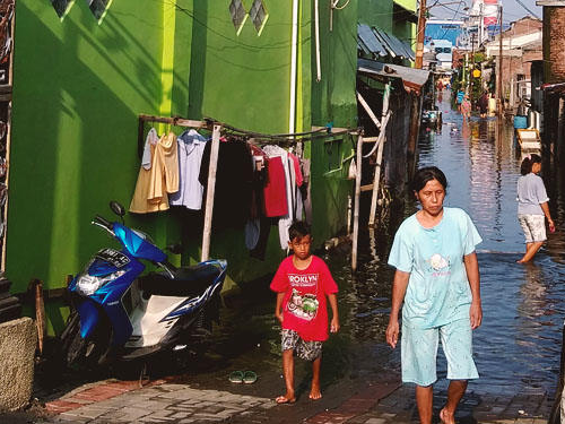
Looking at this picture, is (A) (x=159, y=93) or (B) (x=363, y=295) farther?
(B) (x=363, y=295)

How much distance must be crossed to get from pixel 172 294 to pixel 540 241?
7.60 meters

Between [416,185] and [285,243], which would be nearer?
[416,185]

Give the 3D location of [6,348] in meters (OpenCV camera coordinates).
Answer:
(-1.70, 0.85, 6.57)

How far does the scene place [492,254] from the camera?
1558 cm

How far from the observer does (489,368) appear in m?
8.67

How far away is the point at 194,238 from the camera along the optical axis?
1132 centimetres

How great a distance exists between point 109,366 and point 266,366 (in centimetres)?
147

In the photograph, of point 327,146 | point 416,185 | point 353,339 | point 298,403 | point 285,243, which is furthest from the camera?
point 327,146

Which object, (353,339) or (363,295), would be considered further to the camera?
(363,295)

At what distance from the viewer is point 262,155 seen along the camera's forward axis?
1175 centimetres

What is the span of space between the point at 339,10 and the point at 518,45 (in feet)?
172

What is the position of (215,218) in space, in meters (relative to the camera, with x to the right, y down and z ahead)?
(-0.74, 0.08, 11.54)

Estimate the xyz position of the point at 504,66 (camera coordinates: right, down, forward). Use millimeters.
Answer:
(16081, -10590, 73698)

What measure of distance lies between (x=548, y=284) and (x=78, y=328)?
7204mm

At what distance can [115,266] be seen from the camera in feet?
24.9

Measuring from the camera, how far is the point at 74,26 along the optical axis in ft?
29.5

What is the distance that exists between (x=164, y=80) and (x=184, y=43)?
472 mm

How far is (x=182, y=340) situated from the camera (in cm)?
807

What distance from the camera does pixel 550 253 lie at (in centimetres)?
1562

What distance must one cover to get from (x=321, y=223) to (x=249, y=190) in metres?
4.92

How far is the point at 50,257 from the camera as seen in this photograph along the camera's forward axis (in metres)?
8.84

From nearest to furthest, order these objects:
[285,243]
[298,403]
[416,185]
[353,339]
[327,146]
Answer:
[416,185], [298,403], [353,339], [285,243], [327,146]
